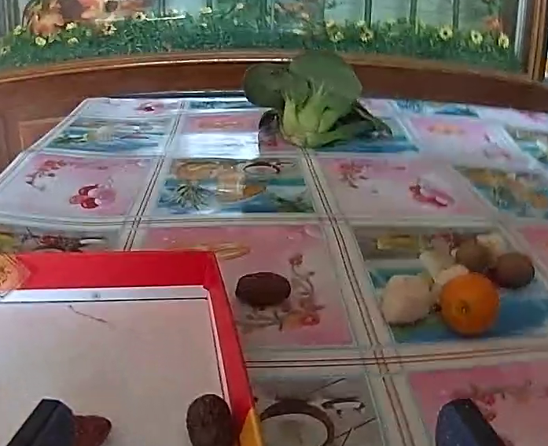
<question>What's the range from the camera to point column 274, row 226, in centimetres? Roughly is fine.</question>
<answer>roughly 34cm</answer>
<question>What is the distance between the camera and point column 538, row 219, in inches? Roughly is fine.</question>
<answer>roughly 15in</answer>
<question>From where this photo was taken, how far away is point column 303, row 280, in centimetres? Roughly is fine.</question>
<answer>roughly 28cm</answer>
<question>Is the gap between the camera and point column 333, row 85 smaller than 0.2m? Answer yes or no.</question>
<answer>no</answer>
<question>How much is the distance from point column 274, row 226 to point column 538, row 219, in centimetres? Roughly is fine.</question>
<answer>roughly 23cm</answer>
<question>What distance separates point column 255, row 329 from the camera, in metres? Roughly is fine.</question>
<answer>roughly 0.24m</answer>
